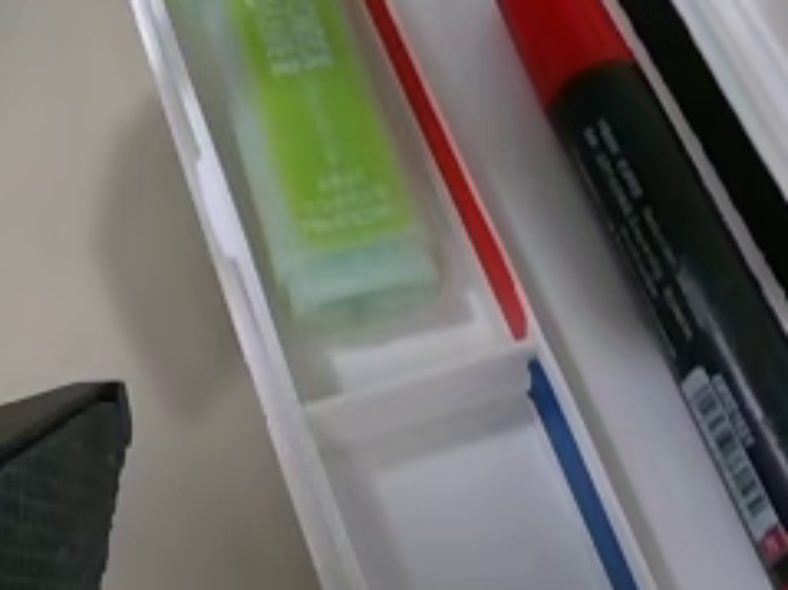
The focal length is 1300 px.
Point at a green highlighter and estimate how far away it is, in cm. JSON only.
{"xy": [341, 229], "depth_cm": 19.9}
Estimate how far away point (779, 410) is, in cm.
18.6
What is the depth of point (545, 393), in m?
0.198
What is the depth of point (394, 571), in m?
0.193
